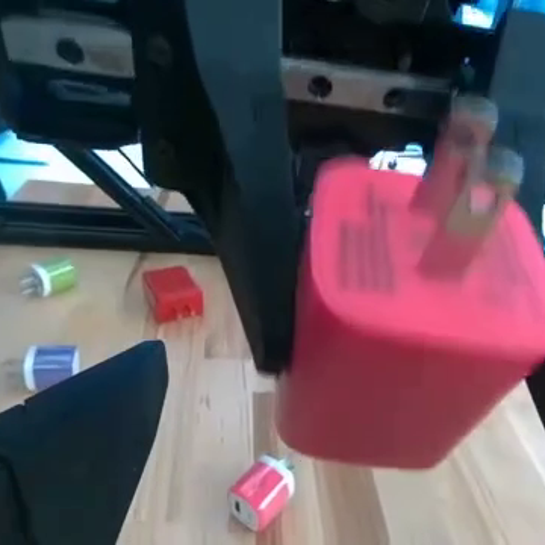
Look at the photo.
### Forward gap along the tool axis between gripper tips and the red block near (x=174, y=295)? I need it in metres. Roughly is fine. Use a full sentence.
For the fingertips to be even with the red block near (x=174, y=295), the arm must advance 0.34m.

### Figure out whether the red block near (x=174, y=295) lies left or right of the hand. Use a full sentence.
Compared with the jaws, the red block near (x=174, y=295) is off to the left.

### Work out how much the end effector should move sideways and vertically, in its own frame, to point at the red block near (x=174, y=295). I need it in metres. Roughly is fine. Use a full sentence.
To center the red block near (x=174, y=295) on the tool axis, the gripper moves 0.14m to the left and 0.13m down.

